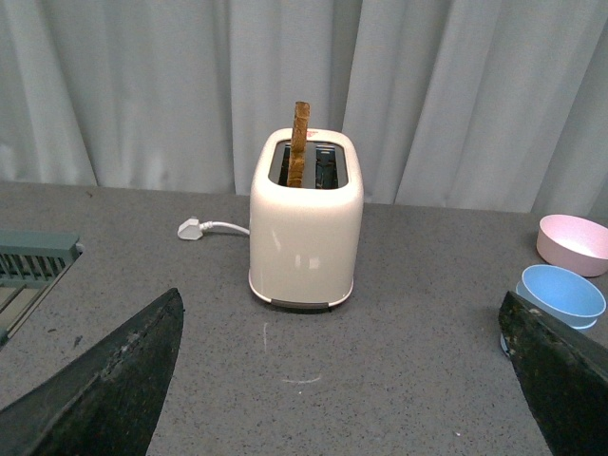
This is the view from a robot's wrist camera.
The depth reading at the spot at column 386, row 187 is 72 cm.
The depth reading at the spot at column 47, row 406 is 6 cm.
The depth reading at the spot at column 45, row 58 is 59 cm.
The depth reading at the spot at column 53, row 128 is 66 cm.
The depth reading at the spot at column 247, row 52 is 59 cm.
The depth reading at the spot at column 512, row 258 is 60 cm.
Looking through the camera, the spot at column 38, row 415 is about 6 cm away.
